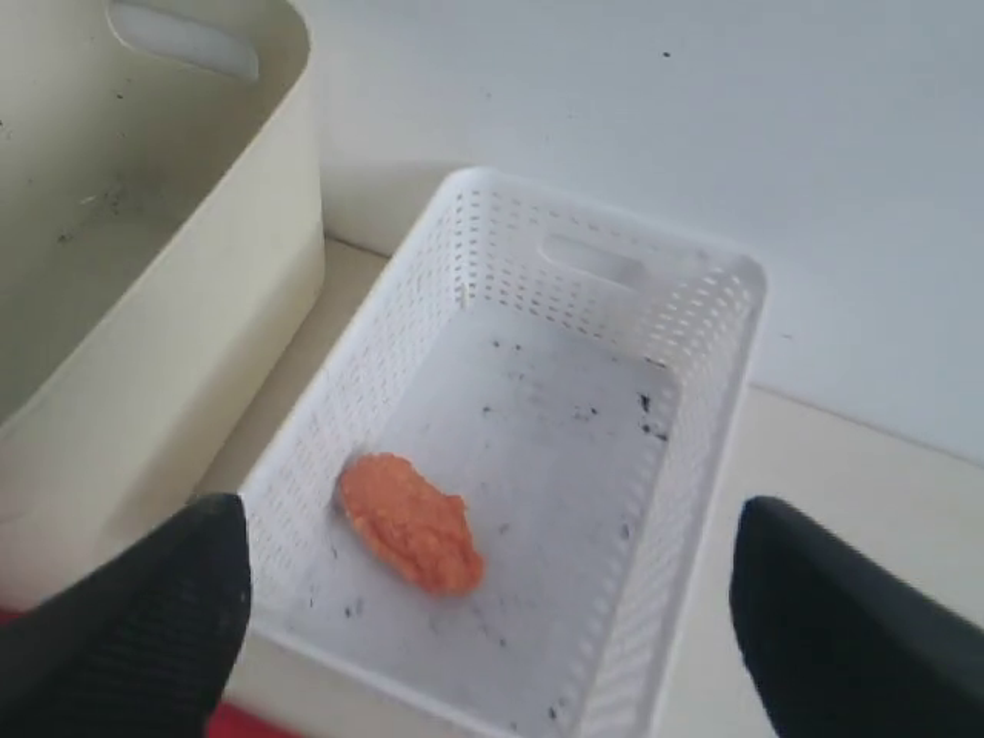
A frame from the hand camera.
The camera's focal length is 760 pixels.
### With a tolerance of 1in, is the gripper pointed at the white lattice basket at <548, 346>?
nope

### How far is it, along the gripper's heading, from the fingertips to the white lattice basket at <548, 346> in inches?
roughly 10.2in

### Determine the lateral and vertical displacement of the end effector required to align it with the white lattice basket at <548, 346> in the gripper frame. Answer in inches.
right by 1.3in; down by 2.6in

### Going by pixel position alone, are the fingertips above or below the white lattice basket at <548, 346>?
below

